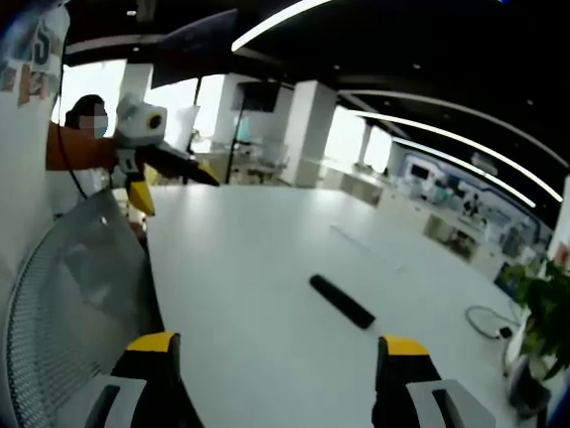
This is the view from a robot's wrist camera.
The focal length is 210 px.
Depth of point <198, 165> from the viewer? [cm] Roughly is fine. 30 centimetres
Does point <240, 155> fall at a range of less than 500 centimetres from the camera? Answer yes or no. Yes
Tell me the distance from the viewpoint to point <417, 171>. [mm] 4447 millimetres
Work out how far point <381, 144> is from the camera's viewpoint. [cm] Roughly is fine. 523 centimetres
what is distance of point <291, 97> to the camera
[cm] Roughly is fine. 416 centimetres
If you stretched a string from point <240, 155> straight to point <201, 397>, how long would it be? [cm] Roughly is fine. 239 centimetres
